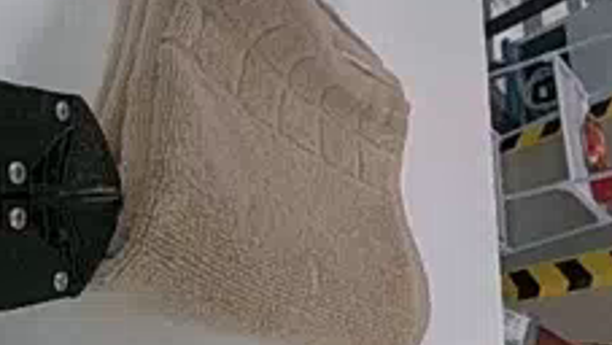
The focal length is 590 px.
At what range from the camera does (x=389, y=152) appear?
38.6 cm

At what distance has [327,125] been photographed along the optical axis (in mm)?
346

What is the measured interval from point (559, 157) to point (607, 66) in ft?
1.396

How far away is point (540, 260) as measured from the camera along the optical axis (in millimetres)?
2110

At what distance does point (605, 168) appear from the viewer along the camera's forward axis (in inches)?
75.35

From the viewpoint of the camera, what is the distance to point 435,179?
457 mm

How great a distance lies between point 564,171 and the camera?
2218 millimetres

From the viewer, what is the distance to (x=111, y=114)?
0.836 ft

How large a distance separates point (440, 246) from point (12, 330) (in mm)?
304

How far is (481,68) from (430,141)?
0.538 ft

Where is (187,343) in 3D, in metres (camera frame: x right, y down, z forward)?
(-0.051, 0.074, 0.251)

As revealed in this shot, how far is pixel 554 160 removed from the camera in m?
2.278

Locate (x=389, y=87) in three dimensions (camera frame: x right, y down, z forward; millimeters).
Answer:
(55, -55, 385)

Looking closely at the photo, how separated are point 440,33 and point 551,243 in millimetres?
1774

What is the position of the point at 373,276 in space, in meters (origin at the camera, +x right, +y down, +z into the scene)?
(0.037, 0.057, 0.321)

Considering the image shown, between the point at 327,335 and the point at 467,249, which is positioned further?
the point at 467,249

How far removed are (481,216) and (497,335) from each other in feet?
0.326

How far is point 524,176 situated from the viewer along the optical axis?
2.338 metres

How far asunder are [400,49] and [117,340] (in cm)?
33.9
